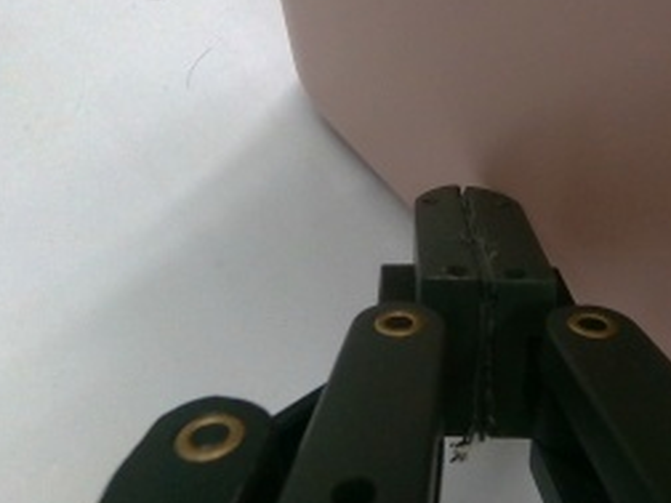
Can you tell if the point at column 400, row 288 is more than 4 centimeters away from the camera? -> yes
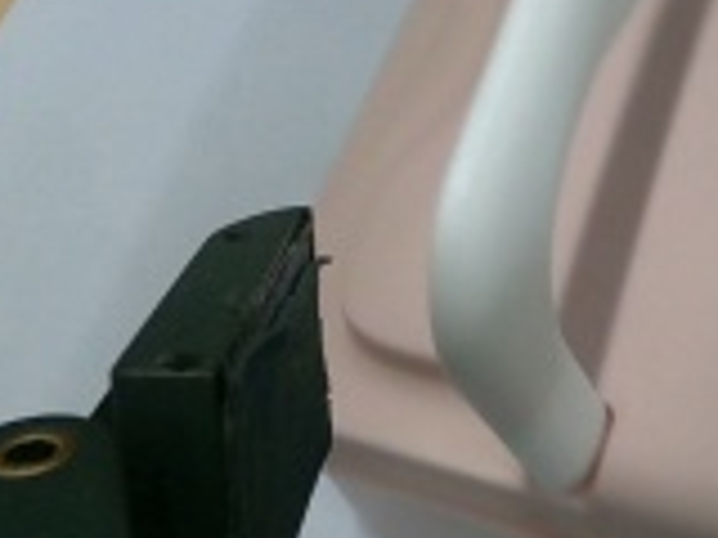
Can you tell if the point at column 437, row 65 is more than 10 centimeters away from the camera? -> yes
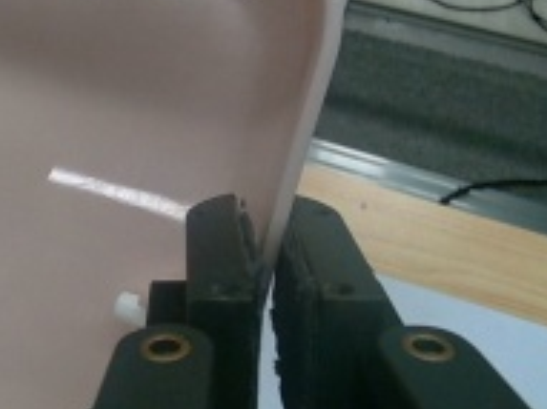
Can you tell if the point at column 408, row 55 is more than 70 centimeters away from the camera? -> yes
